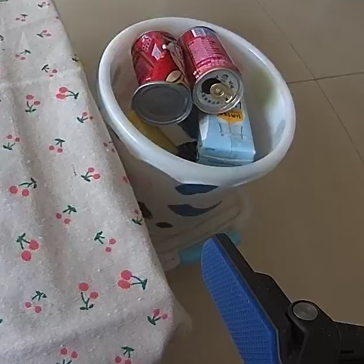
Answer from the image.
Let me know whether the light blue carton at (226,136) is farther from the camera than 70 cm.
No.
Let me know whether the can end-up at (160,103) is farther from the camera than 10 cm.
Yes.
Let me know whether the white plastic bin at (275,96) is farther from the camera than 17 cm.
Yes.
Let me know whether pixel (268,64) is farther from the camera than 20 cm.
Yes.
Let me know whether pixel (144,70) is farther from the camera than 20 cm.
Yes.
Let me know whether pixel (260,361) is farther from the camera than 5 cm.
Yes.
which is deeper pixel (266,142) or pixel (308,38)
Pixel (308,38).
Would you say pixel (159,336) lies more than 40 cm from where the camera is?
No.
